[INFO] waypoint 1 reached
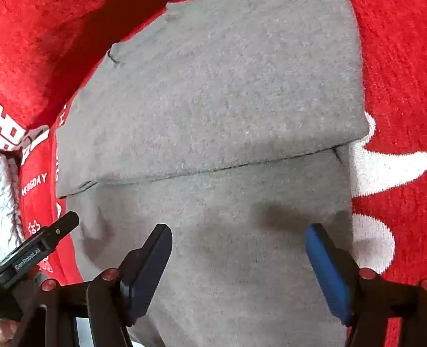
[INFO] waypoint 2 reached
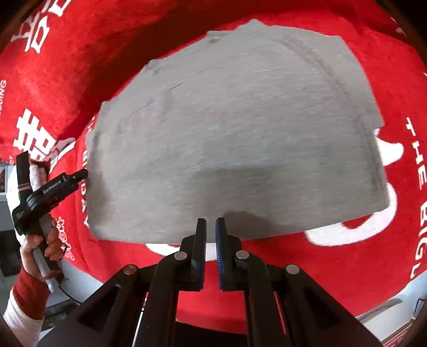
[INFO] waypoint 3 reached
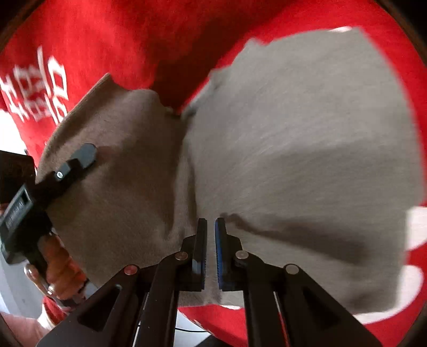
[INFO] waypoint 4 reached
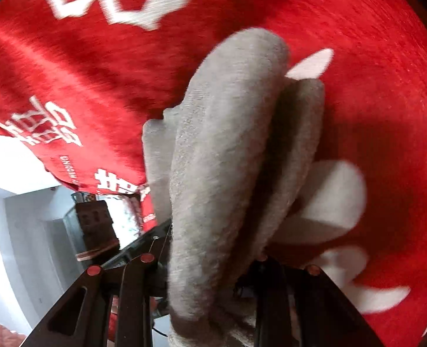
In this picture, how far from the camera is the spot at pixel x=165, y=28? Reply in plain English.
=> I'd say 116 mm.
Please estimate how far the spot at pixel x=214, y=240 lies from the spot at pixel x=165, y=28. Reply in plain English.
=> Somewhere around 165 mm.
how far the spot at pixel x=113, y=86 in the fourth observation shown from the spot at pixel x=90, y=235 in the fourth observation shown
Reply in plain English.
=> About 177 mm apart.
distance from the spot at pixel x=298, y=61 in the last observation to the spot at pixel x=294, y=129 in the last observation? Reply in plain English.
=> approx 103 mm
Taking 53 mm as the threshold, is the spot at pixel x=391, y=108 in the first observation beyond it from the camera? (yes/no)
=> yes
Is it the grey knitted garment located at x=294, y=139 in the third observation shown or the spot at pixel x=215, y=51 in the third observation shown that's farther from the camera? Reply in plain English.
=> Farther: the spot at pixel x=215, y=51 in the third observation shown
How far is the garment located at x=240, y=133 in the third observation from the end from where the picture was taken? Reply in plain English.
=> Roughly 158 mm from the viewpoint.
